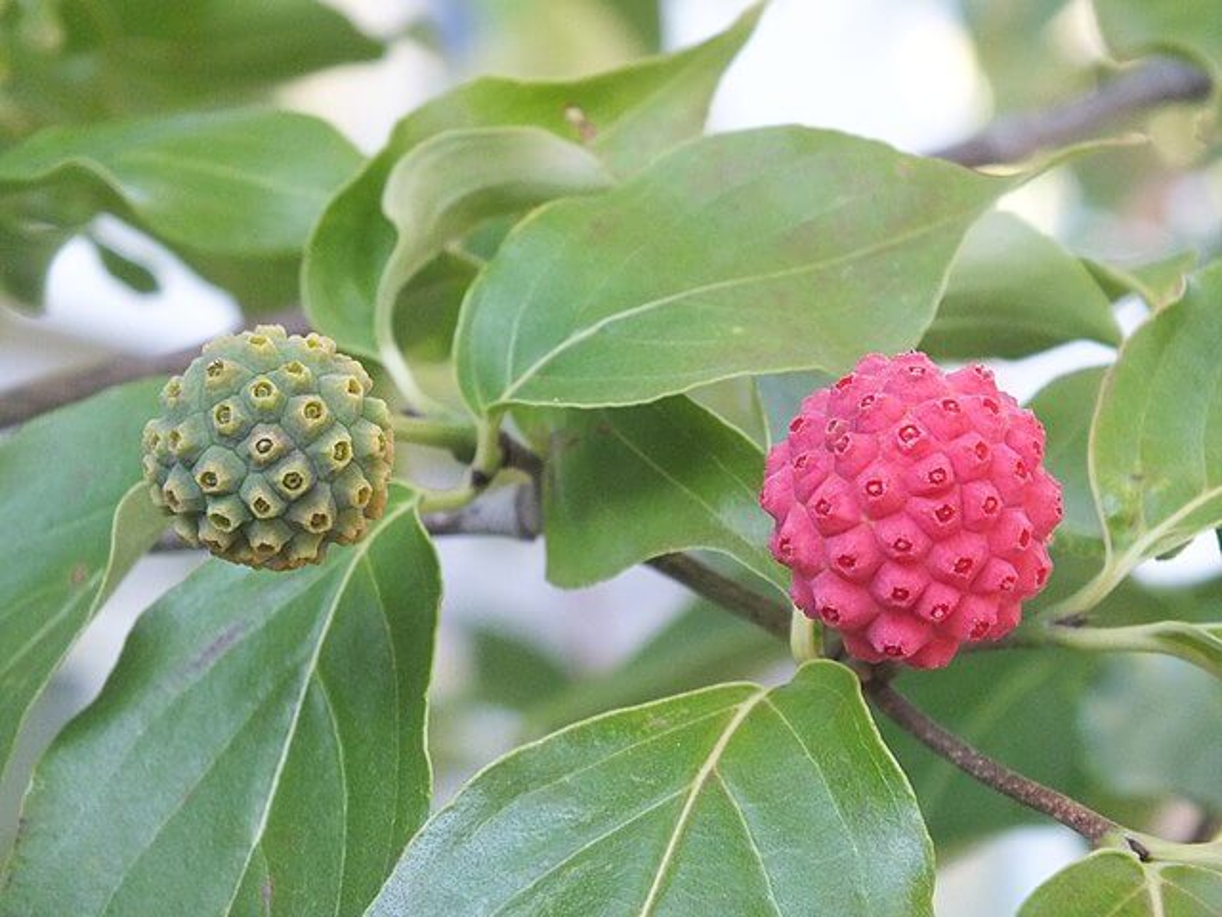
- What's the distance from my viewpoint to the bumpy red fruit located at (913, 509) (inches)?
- 7 inches
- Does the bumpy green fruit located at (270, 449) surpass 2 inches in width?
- no
